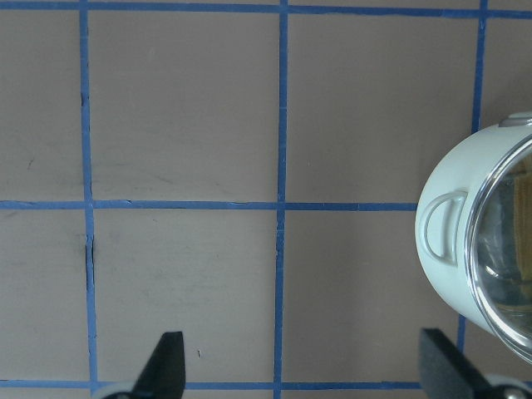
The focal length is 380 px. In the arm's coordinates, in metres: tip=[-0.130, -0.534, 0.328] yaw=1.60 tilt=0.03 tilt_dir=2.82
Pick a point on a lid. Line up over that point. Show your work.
Lid: at (499, 226)
Spot straight below the gripper: (276, 225)
Error right in the image ≈ 0.267 m
Error up in the image ≈ 0.001 m
Image right, in the arm's axes = (cos(yaw), sin(yaw)) = (cos(1.60), sin(1.60)) = (-0.029, 1.000)
Image up, in the arm's axes = (-sin(yaw), cos(yaw)) = (-1.000, -0.029)
Move = error right × image right + error up × image up = 0.267 × (-0.029, 1.000) + 0.001 × (-1.000, -0.029) = (-0.009, 0.267) m
Goal = tip + move = (-0.130, -0.534) + (-0.009, 0.267) = (-0.139, -0.267) m
Length of the move = √((-0.009)² + 0.267²) = 0.267 m
Lined up before the move (within 0.02 m)? 0.267 ≥ 0.02, so no
